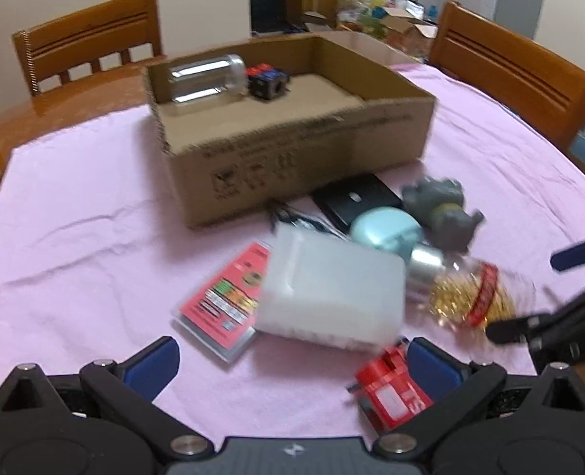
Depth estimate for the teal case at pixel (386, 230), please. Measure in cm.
About 25.8 cm.
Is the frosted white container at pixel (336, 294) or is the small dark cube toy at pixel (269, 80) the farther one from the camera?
The small dark cube toy is further.
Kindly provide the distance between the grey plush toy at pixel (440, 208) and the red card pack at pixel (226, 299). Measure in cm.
About 17.7 cm.
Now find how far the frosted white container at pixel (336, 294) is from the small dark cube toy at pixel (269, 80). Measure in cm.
approx 30.8 cm
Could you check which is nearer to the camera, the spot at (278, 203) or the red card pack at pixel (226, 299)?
The red card pack at pixel (226, 299), it seems.
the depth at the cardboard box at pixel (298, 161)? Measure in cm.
It's about 28.0 cm away.
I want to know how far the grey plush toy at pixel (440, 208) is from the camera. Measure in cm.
I'd say 26.3 cm.
